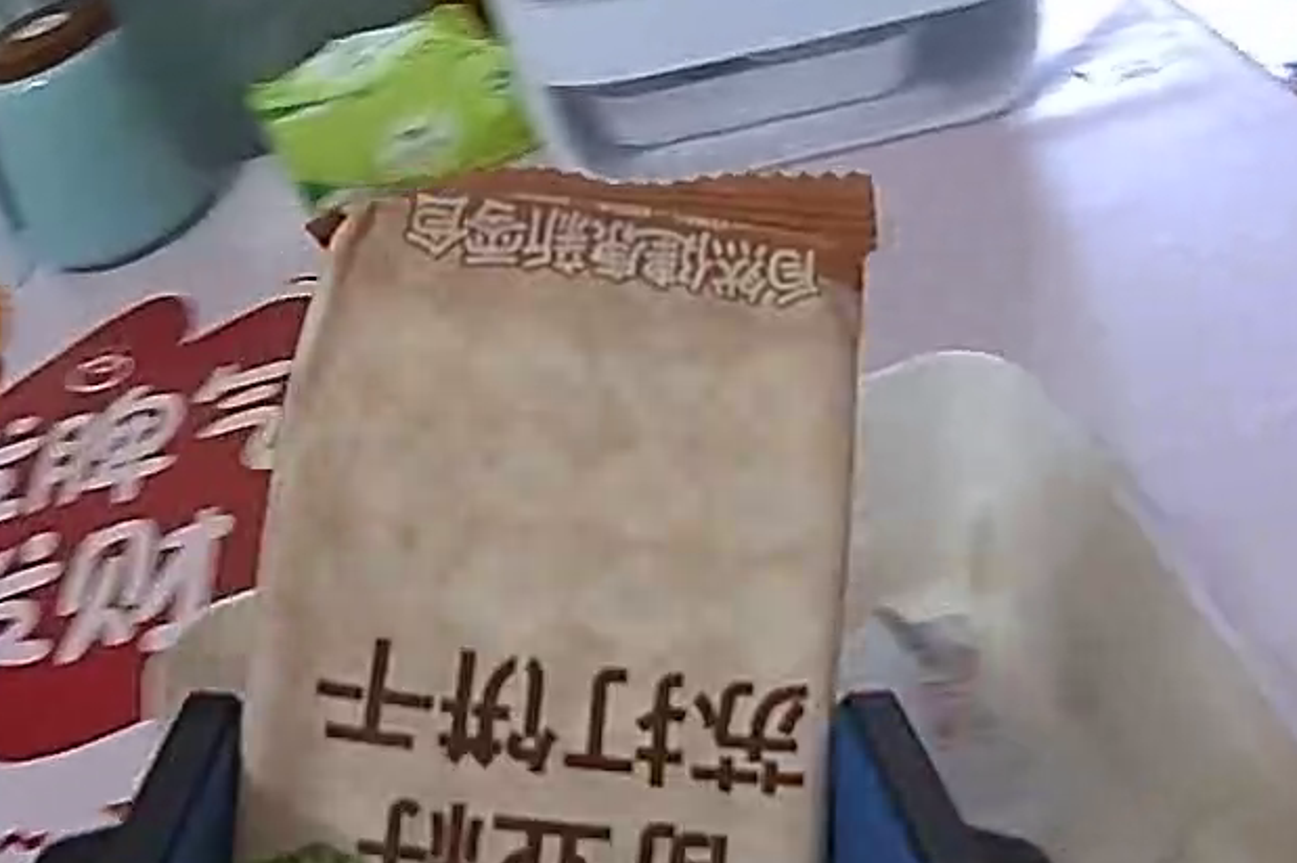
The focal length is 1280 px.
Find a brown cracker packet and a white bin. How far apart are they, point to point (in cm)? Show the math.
Brown cracker packet: at (560, 723), depth: about 11.3 cm
White bin: at (1145, 623), depth: about 28.0 cm
Gap across the image: about 14.6 cm
Depth gap = 28.0 - 11.3 = 16.7 cm
Total distance = sqrt(gap across the image^2 + depth gap^2) = sqrt(14.6^2 + 16.7^2) = 22.2 cm
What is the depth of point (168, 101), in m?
0.715
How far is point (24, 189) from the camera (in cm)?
68.3
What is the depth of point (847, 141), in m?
0.599
